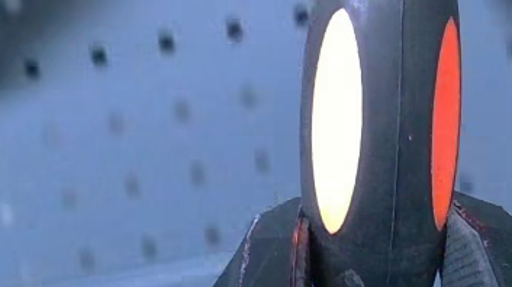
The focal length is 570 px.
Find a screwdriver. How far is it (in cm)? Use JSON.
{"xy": [380, 86], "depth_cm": 7.9}
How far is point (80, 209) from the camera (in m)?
0.23
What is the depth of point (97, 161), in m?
0.22
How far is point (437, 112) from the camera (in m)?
0.08
